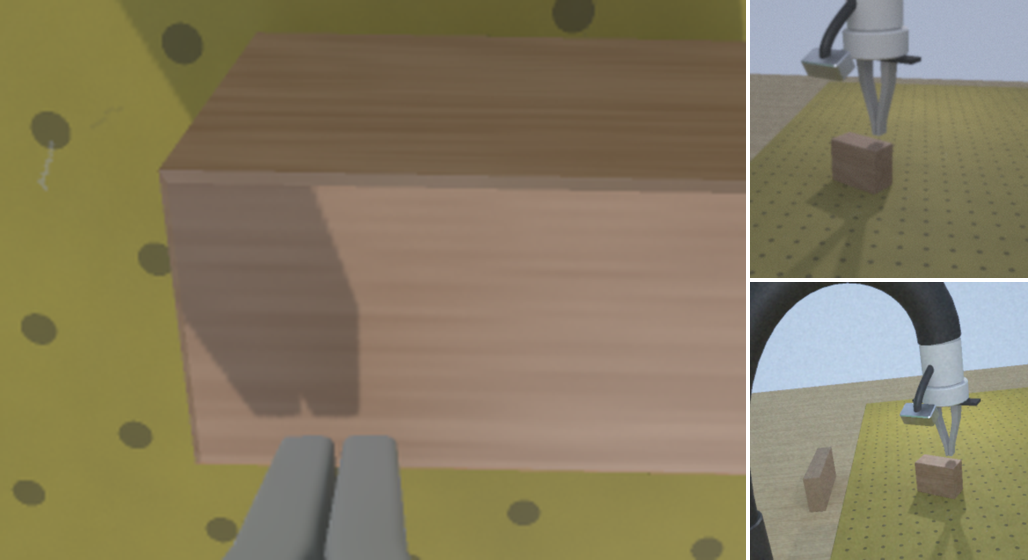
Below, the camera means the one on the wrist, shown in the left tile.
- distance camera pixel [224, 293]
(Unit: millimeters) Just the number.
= 120
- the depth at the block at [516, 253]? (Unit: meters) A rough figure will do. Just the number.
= 0.11
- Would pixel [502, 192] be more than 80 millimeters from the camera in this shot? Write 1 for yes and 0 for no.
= 1
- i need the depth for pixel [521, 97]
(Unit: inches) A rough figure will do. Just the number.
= 5
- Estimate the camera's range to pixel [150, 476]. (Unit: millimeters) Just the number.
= 215
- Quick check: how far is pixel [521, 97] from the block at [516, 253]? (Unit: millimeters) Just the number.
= 32
